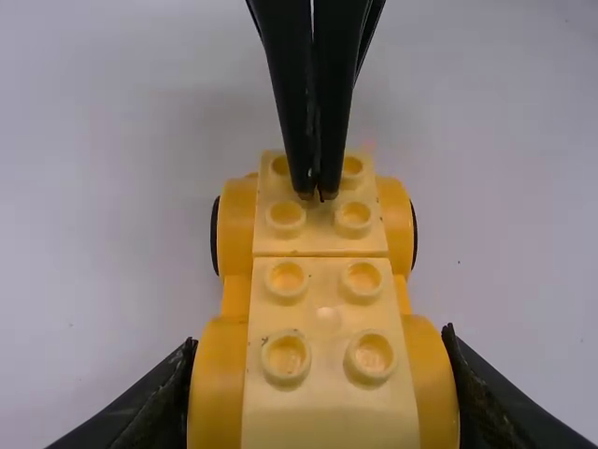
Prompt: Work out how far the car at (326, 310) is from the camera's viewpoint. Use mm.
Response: approx. 78mm

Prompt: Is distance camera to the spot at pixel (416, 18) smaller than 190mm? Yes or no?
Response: no

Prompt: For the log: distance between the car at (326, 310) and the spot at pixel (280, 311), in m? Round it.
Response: approx. 0.01m

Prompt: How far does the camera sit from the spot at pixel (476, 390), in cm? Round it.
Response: approx. 7cm

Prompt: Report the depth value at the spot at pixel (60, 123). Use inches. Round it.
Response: approx. 7in

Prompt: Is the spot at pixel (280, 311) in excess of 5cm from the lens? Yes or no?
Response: yes

